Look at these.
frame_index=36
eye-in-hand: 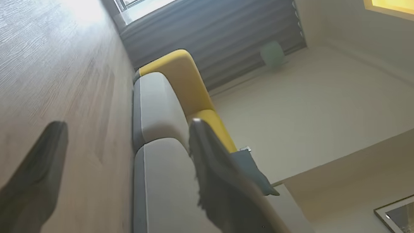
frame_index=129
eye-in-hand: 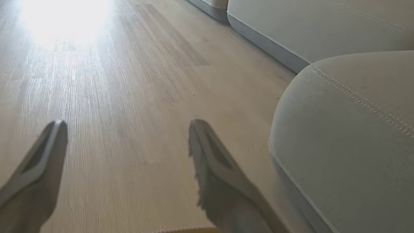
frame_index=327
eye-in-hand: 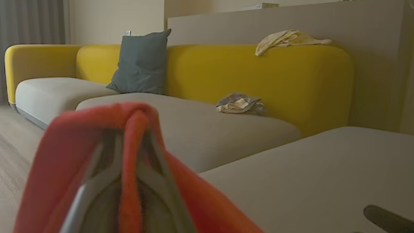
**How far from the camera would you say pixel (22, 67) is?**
2.30 metres

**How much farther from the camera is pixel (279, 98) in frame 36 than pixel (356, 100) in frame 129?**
2.65 metres

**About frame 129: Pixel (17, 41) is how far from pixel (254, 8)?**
1.17 metres

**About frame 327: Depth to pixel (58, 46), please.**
2.45 metres

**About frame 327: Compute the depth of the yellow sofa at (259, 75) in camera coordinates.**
1.46 metres

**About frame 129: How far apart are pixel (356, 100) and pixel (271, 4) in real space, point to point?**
0.91 metres

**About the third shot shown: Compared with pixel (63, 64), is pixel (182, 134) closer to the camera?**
yes

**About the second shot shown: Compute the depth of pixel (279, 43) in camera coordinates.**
1.34 metres

